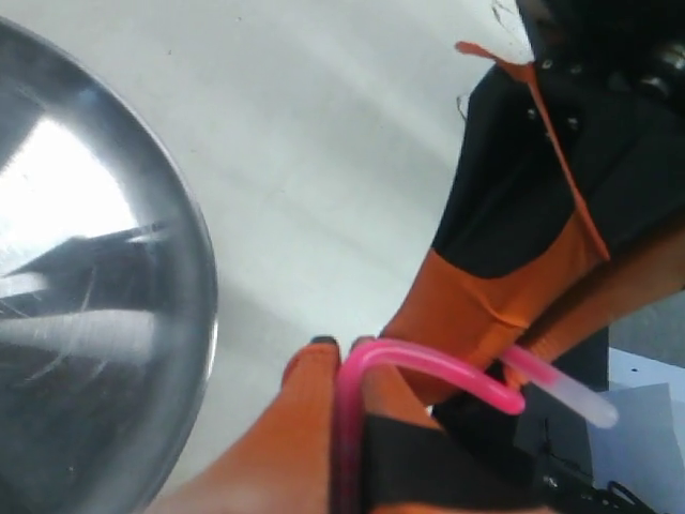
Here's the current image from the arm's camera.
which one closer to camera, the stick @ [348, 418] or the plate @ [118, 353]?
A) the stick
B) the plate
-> A)
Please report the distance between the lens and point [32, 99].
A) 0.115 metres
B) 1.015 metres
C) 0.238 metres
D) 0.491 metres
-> C)
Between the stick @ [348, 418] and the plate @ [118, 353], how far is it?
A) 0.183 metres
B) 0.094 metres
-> A)
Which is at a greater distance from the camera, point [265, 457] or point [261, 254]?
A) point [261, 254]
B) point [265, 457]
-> A)
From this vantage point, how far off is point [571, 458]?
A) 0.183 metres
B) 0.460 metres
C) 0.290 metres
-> B)
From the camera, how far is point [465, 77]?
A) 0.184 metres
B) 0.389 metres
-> B)
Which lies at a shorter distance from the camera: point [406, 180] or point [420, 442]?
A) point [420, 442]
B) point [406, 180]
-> A)
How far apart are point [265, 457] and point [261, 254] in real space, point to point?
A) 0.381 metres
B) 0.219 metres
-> B)
